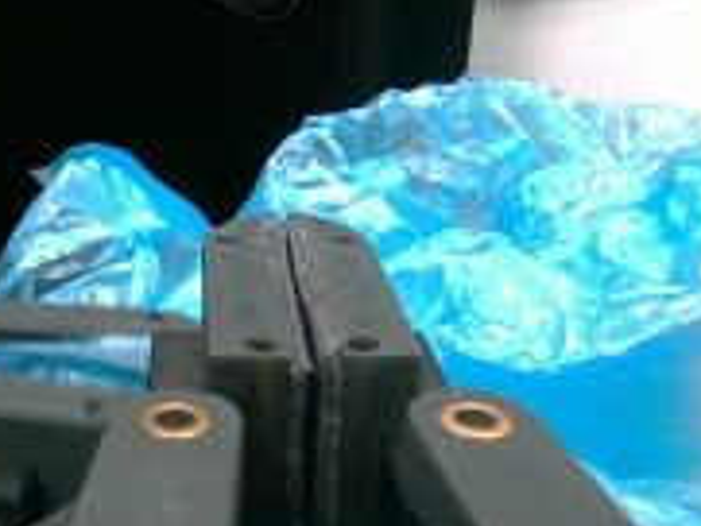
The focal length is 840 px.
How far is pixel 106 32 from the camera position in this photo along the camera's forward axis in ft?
4.549

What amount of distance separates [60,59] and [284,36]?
1.576 ft

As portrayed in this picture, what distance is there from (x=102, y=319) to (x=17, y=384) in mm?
23

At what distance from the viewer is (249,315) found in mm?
89

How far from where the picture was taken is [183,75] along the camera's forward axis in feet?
5.010

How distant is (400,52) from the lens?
1.616 metres

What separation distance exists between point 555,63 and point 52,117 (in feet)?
3.171

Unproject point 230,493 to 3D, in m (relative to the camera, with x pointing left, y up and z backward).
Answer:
(0.009, -0.017, -0.064)

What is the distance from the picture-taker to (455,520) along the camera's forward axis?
6.6 cm

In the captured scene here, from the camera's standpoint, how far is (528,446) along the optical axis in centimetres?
7.2

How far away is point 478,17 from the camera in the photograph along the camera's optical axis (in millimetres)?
1792

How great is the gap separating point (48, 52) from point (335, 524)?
1386mm

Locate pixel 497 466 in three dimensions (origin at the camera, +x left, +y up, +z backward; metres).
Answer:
(-0.011, -0.016, -0.069)

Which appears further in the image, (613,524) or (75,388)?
(75,388)

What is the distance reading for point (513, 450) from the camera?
0.072 metres

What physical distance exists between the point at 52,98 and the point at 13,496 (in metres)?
1.375

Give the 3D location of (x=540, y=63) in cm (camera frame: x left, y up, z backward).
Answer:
(-36.3, 39.4, -172.4)

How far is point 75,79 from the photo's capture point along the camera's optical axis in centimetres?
137.4

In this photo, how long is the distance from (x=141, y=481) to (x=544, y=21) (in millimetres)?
1744
